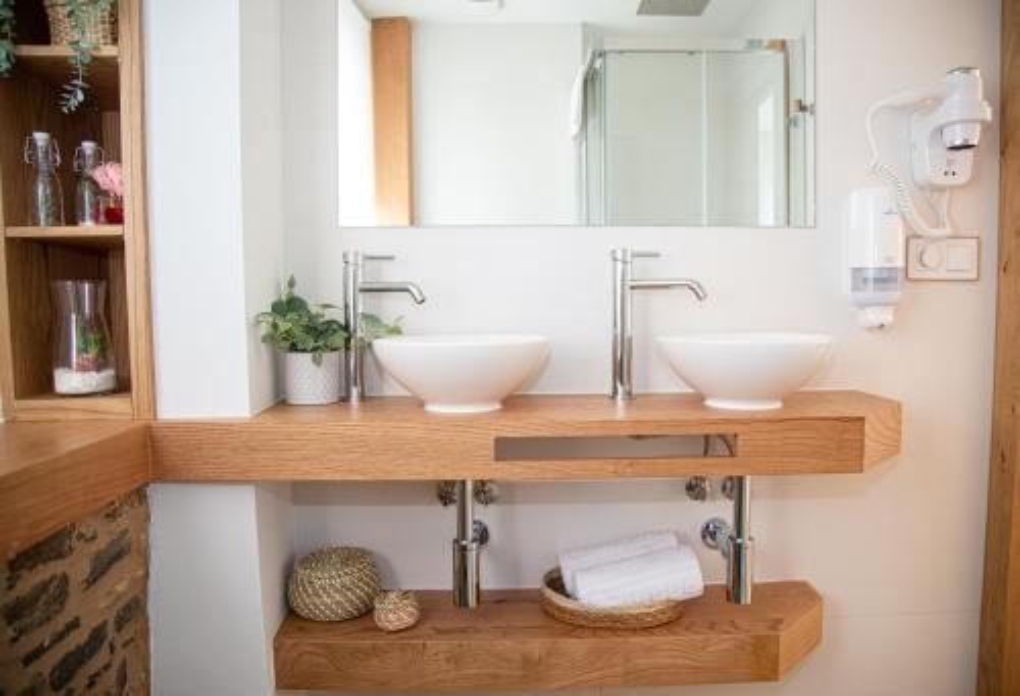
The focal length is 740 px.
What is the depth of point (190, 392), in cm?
139.5
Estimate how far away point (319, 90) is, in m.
1.655
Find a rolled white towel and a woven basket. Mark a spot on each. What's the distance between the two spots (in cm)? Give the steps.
Rolled white towel: pixel (643, 578), depth ≈ 151.7 cm
Woven basket: pixel (604, 613), depth ≈ 148.9 cm
Offset in the image plane ≈ 10.3 cm
Depth offset = 151.7 − 148.9 = 2.8 cm
Straight-line distance = √(offset in the image plane² + depth offset²) = √(10.3² + 2.8²) = 10.7 cm
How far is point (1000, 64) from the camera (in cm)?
168.6
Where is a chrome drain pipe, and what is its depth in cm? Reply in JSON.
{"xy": [735, 539], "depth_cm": 154.2}
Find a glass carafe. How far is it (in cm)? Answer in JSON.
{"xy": [82, 339], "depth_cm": 144.3}
